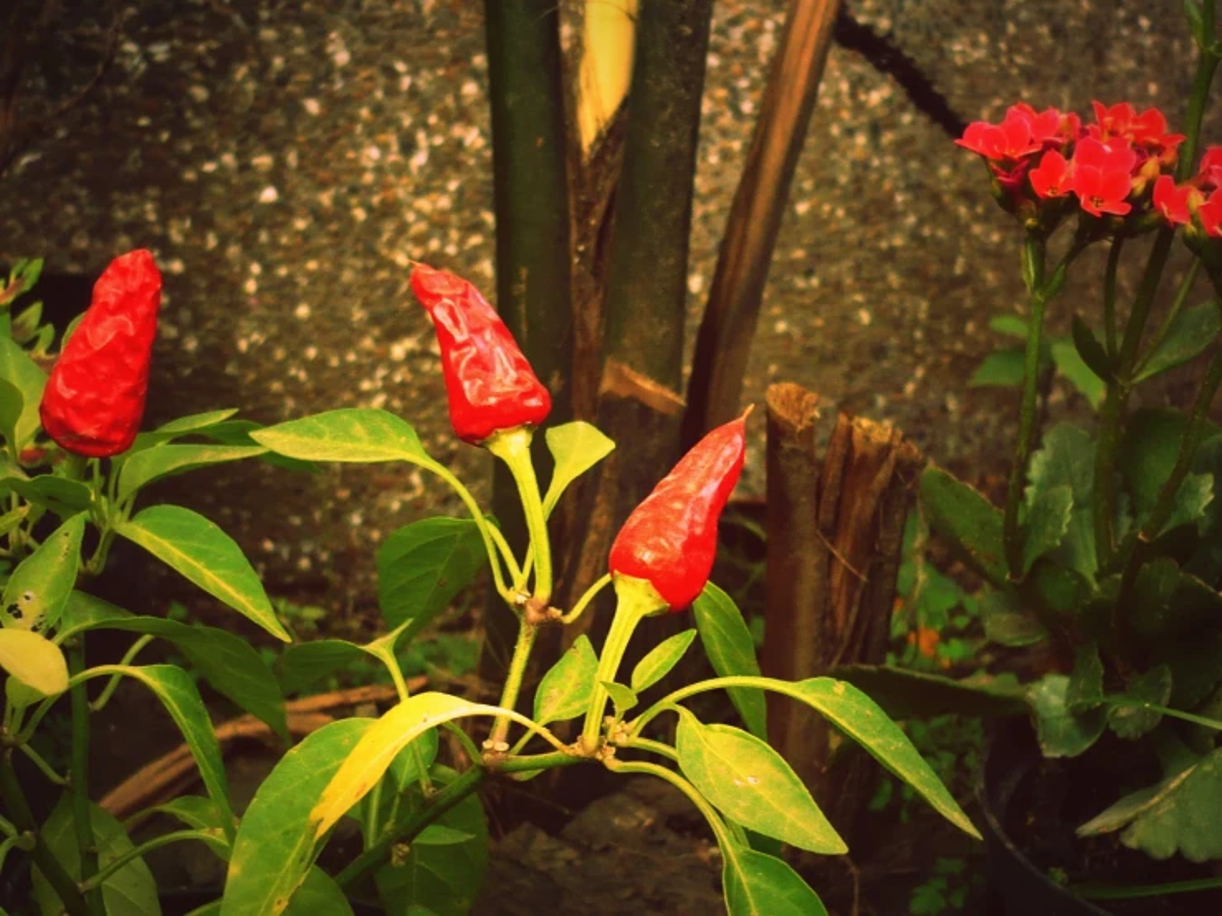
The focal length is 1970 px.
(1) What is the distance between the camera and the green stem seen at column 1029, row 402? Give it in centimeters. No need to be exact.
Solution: 46cm.
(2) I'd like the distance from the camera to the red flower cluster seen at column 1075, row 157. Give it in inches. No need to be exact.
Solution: 17in.
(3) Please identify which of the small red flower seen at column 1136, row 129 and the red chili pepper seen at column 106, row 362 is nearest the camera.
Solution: The red chili pepper.
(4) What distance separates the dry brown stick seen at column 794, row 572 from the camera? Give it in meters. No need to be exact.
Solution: 0.50m.
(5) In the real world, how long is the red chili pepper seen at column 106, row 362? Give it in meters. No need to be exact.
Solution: 0.04m.
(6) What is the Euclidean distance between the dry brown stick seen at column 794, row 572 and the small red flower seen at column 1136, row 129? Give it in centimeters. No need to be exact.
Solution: 14cm.
